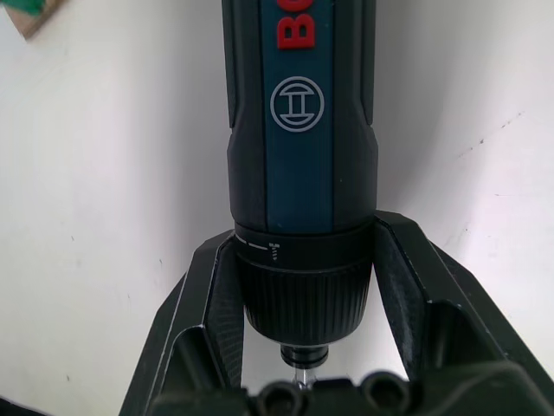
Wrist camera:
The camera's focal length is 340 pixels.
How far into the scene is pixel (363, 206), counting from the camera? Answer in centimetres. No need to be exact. Approximately 8 centimetres
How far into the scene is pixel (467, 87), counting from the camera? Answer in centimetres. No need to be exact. Approximately 10 centimetres
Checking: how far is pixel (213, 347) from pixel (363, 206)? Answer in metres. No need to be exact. Approximately 0.04 metres
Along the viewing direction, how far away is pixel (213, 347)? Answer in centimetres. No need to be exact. Approximately 6 centimetres
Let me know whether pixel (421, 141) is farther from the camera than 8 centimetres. Yes
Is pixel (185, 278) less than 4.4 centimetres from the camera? No
